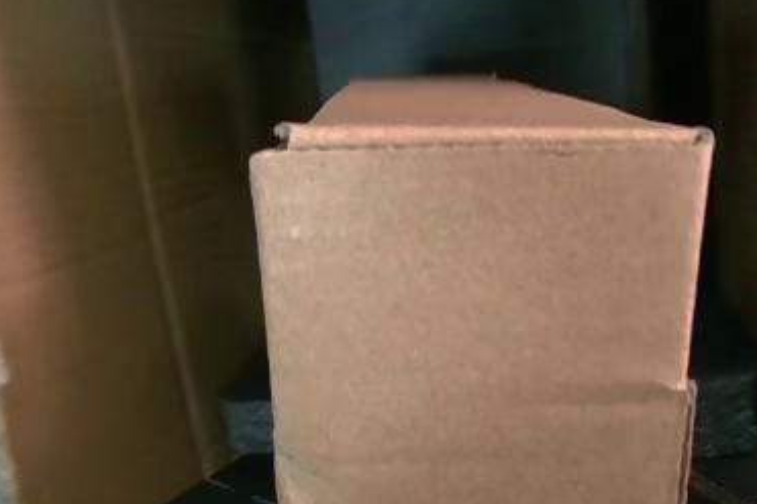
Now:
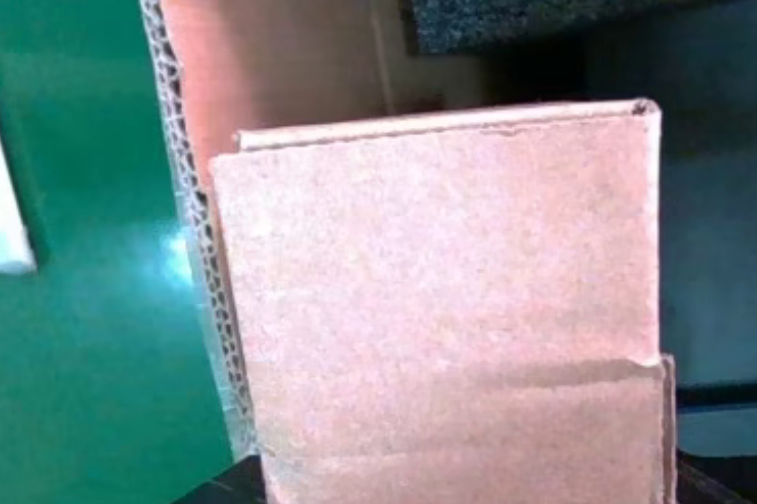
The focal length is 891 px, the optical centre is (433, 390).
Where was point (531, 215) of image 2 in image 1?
moved
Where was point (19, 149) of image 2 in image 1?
out of view
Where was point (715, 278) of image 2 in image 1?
hidden
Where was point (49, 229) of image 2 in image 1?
out of view
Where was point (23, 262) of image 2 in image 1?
out of view
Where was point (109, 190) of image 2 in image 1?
out of view
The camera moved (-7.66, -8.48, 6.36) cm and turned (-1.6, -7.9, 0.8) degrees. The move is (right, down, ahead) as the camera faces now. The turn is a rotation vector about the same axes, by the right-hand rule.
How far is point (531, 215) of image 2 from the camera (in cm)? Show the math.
In image 1: it moved, so can't triangulate
Estimated depth ≈ 11.3 cm
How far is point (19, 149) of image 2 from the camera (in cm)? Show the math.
In image 1: out of view, so can't triangulate
Estimated depth ≈ 110.7 cm
